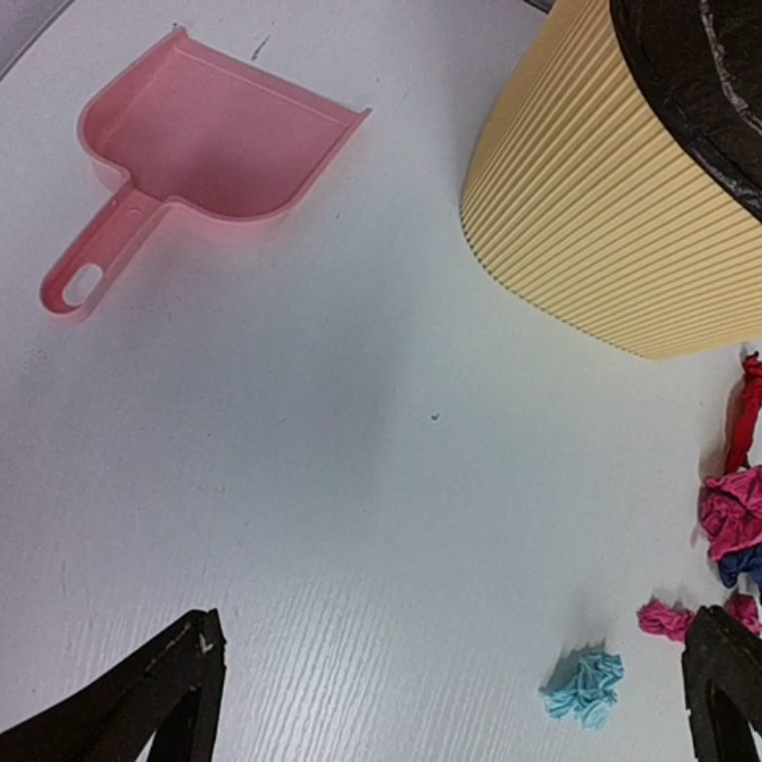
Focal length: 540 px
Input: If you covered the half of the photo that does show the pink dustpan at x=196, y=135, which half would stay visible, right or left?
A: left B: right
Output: B
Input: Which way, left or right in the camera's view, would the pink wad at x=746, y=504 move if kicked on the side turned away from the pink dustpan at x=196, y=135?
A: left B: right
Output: A
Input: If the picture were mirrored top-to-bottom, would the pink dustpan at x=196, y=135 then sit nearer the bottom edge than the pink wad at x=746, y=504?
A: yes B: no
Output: A
